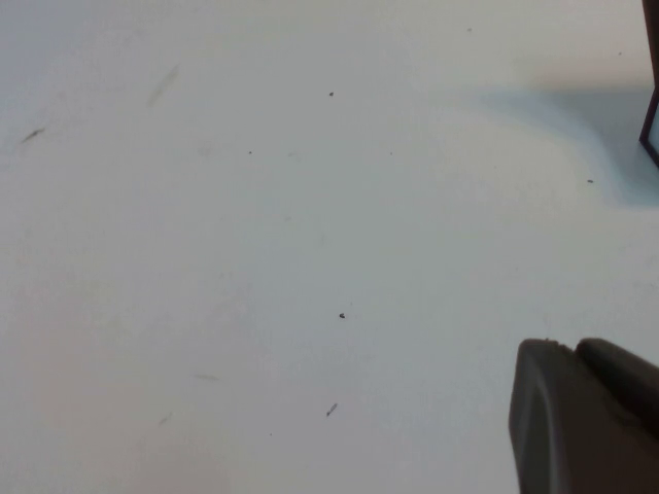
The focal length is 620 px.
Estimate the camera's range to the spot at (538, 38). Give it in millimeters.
421

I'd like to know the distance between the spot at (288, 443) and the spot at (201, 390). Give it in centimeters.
5

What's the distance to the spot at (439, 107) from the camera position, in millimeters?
377

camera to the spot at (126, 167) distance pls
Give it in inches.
14

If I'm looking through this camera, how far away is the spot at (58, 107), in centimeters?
42

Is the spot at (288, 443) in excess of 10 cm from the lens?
yes

